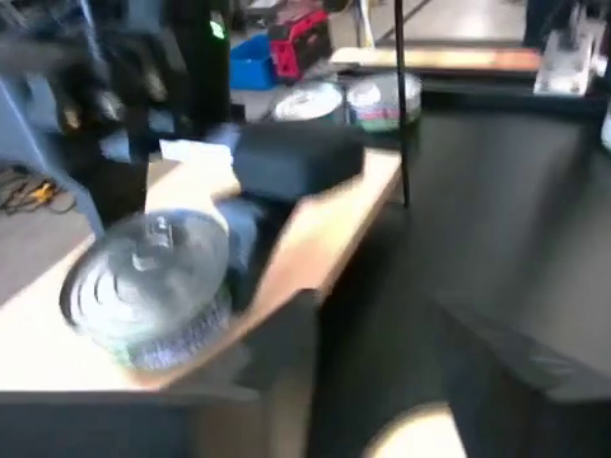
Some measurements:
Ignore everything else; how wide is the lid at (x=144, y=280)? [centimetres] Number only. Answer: 8
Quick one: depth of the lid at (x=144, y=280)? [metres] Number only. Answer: 0.19
